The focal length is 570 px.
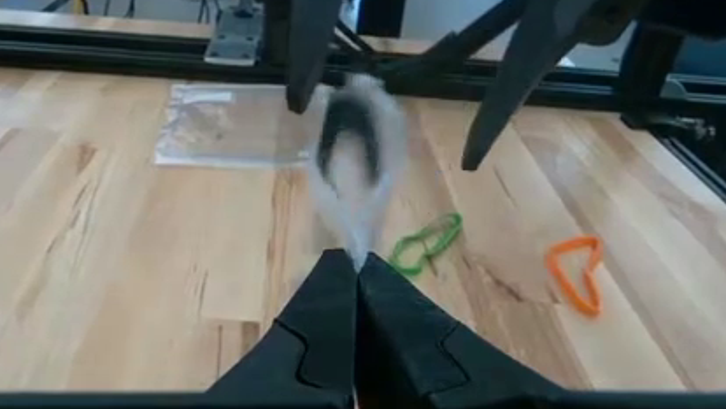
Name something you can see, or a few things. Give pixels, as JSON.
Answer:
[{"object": "green band", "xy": [430, 237]}, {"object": "orange band", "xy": [576, 274]}]

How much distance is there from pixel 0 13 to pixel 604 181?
0.685 metres

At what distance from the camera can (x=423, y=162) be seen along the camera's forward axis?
0.481 m

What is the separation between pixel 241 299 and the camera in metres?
0.320

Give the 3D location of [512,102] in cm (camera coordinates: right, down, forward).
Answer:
(3.6, -2.5, 14.5)

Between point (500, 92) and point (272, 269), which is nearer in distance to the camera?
point (500, 92)

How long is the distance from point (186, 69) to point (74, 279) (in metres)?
0.301

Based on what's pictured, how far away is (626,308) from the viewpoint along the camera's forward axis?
365 mm

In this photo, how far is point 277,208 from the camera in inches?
15.63

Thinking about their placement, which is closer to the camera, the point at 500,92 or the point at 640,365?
the point at 500,92

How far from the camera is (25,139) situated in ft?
1.398

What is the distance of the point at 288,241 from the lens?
36.9cm

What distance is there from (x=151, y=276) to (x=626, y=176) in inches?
15.70

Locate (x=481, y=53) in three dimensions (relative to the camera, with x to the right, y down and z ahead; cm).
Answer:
(13.9, -18.1, 69.4)

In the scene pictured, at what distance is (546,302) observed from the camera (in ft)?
1.173

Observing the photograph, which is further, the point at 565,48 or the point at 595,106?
the point at 595,106

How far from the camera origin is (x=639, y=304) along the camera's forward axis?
1.213 feet

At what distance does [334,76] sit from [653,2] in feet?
1.343
